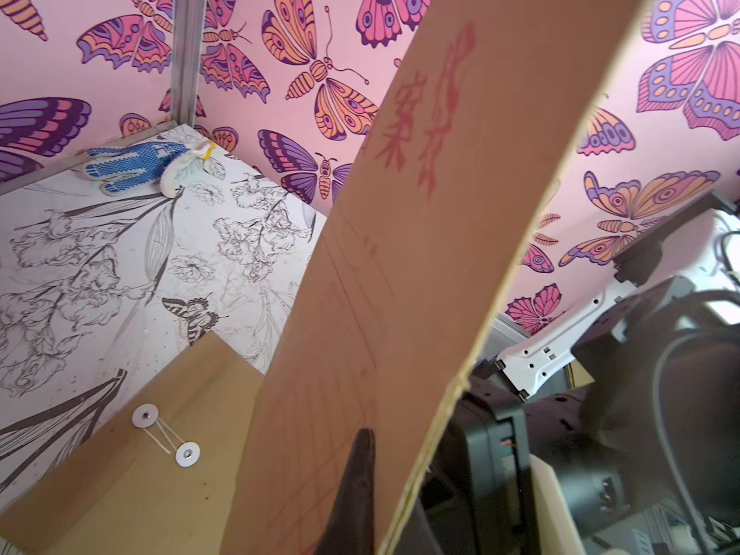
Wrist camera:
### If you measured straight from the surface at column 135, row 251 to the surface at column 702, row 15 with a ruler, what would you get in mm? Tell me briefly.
roughly 865 millimeters

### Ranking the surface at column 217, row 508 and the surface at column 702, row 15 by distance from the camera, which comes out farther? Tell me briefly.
The surface at column 702, row 15 is further away.

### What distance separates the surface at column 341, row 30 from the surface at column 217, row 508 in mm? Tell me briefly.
It's about 681 millimeters.

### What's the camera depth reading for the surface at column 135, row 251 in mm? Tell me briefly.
475 millimeters from the camera.

